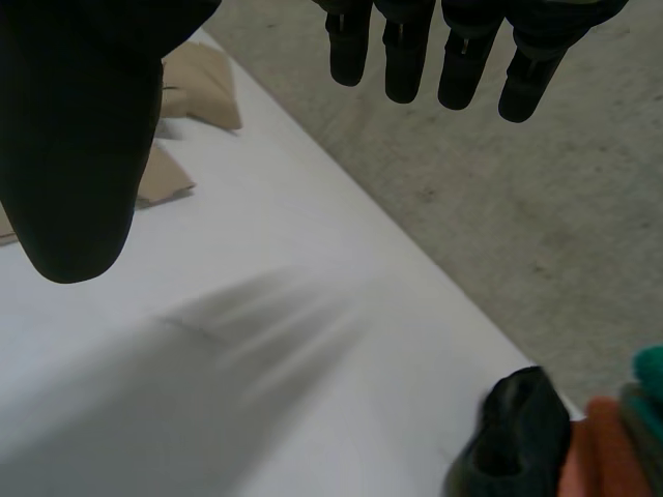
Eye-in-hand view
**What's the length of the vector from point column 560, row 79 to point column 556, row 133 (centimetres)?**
7.4 cm

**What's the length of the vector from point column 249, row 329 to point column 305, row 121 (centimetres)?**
55.6 cm

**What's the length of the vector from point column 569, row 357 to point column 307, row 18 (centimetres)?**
70.9 cm

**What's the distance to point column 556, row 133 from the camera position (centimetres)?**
58.1 cm

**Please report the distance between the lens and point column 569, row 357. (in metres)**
0.617 m

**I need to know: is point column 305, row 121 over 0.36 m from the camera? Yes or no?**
yes

